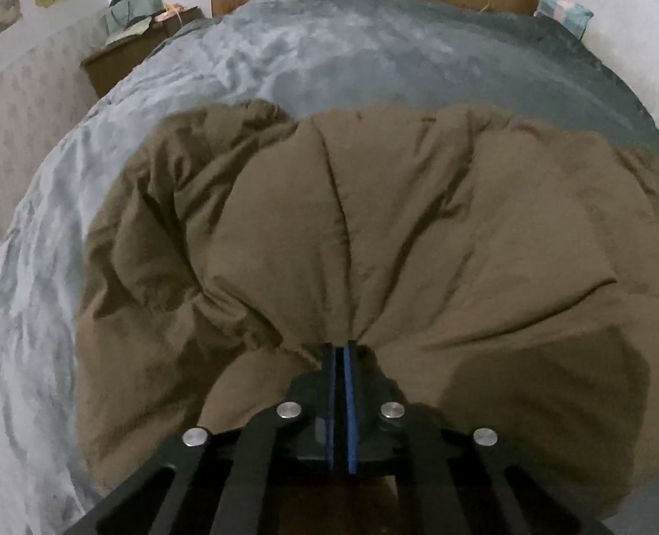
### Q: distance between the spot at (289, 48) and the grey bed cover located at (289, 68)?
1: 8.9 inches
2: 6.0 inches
2

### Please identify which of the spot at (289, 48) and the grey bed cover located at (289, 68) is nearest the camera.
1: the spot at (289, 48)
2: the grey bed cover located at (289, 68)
2

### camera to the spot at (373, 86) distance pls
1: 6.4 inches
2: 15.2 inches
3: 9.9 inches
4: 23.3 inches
2

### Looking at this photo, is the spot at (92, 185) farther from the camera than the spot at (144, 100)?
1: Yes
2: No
2

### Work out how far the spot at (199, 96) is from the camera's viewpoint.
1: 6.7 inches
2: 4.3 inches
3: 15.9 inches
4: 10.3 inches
3

